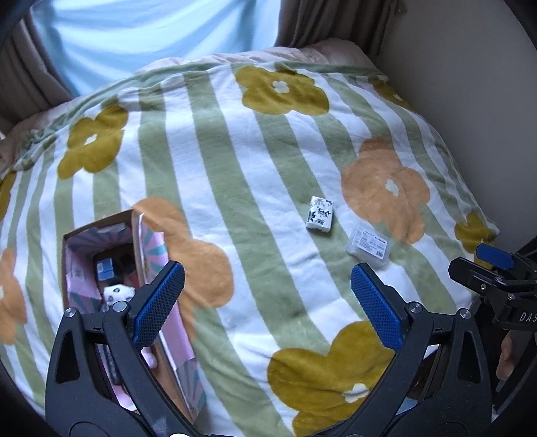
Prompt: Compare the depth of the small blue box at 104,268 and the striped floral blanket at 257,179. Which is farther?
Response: The striped floral blanket.

